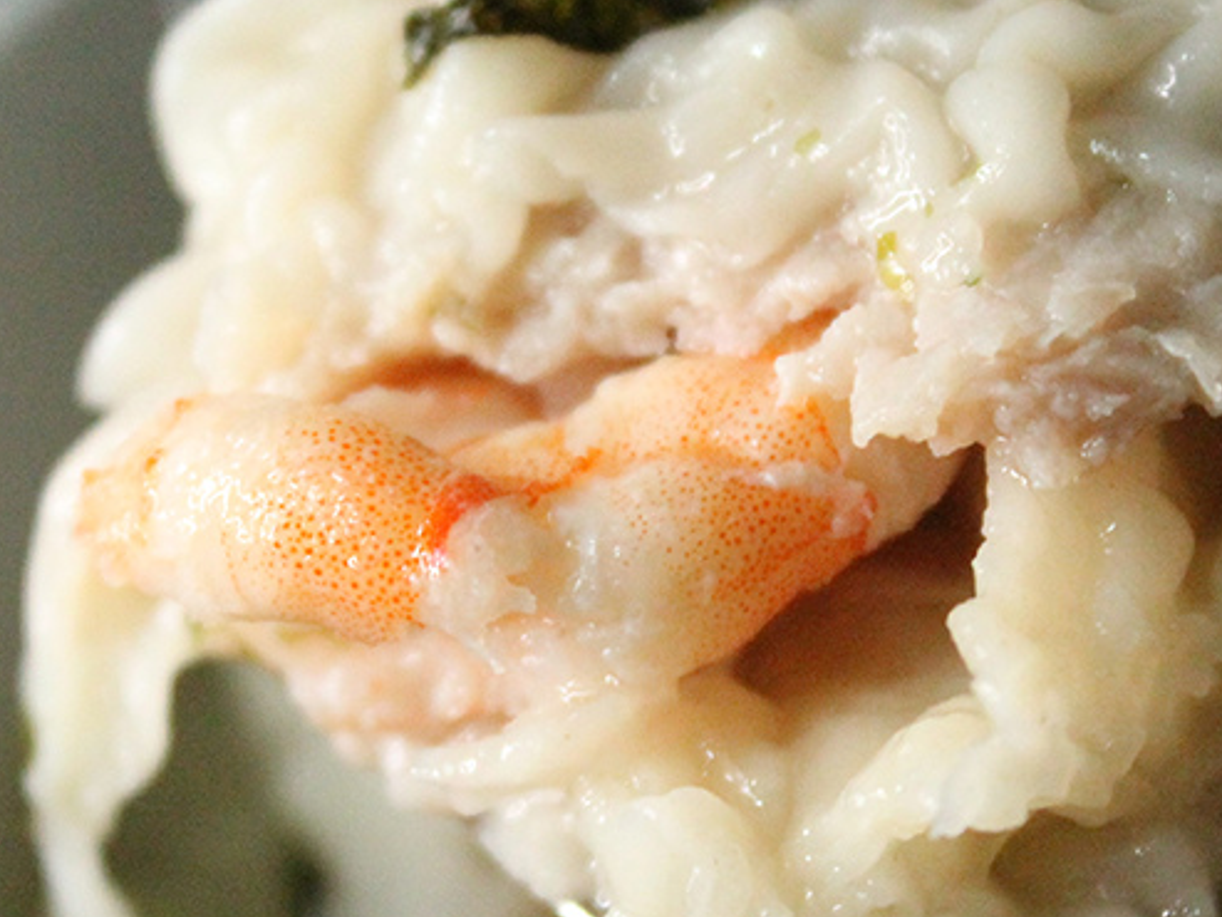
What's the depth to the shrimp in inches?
6 inches

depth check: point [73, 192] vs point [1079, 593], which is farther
point [73, 192]

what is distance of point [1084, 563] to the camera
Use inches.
6 inches

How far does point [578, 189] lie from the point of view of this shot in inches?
6 inches

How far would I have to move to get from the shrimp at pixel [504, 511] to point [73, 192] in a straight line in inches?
3 inches

